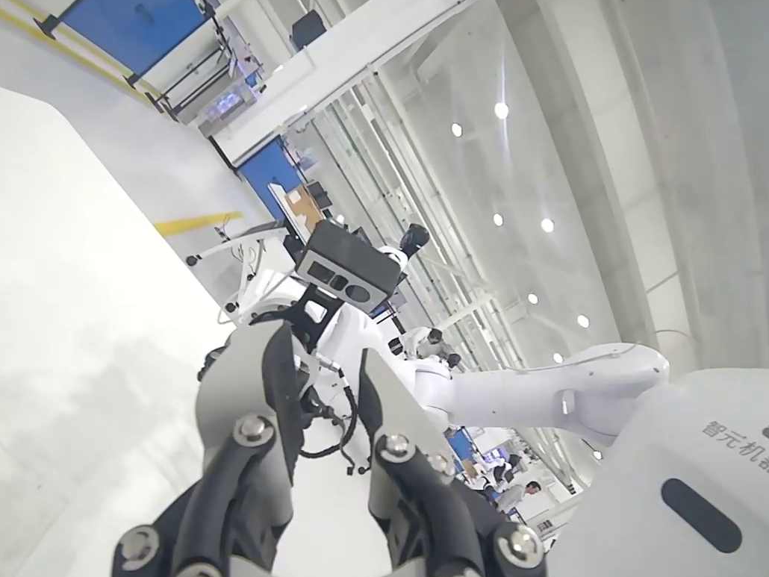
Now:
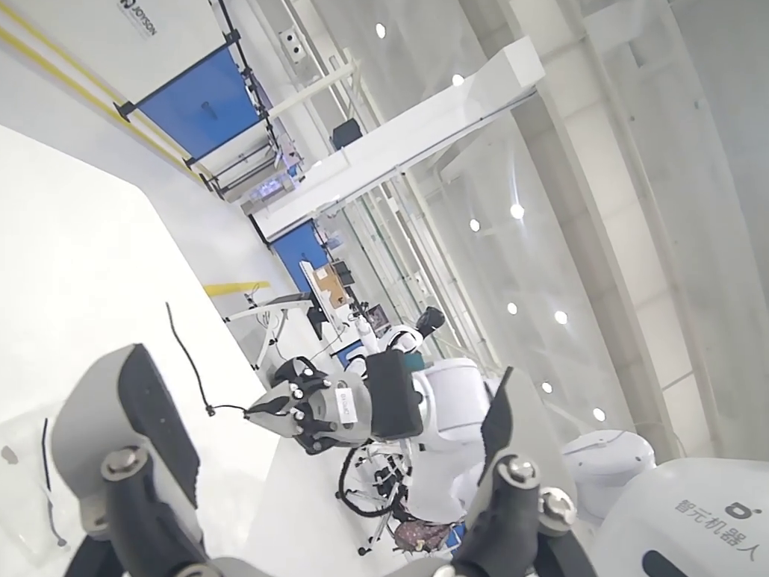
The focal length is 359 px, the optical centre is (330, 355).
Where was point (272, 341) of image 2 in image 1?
[251, 276]
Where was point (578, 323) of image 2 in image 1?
[565, 230]
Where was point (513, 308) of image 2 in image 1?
[498, 220]
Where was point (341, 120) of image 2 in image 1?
[300, 14]
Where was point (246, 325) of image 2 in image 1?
[221, 261]
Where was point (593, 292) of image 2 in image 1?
[581, 196]
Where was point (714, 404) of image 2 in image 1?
[698, 305]
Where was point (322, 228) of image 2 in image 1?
[293, 146]
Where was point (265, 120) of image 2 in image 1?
[212, 20]
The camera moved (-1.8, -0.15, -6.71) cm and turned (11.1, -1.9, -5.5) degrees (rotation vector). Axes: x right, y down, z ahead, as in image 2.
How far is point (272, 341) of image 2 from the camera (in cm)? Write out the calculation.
Same point in image 1: (251, 276)
Lens distortion: small
Corrected for the turn = (251, 276) rotated by (-11.1, 1.9, 5.5) degrees = (270, 341)
Parallax in x = 270 - 272 = -2 px, too small to triangulate
Depth ≈ 365.4 cm
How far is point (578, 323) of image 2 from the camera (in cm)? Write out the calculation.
Same point in image 1: (565, 230)
Lens distortion: small
Corrected for the turn = (565, 230) rotated by (-11.1, 1.9, 5.5) degrees = (580, 325)
Parallax in x = 580 - 578 = 2 px, too small to triangulate
Depth ≈ 462.5 cm
